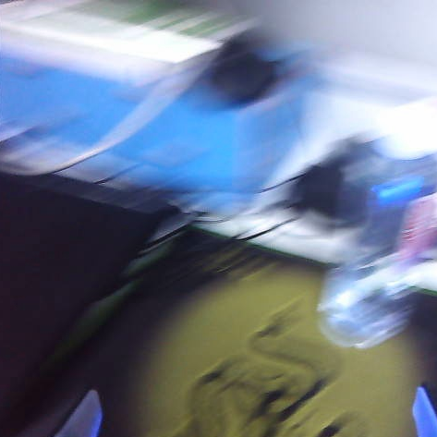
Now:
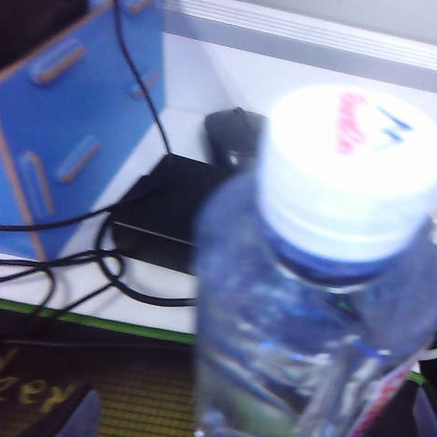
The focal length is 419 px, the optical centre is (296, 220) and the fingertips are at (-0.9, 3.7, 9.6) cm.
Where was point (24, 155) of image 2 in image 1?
[251, 146]
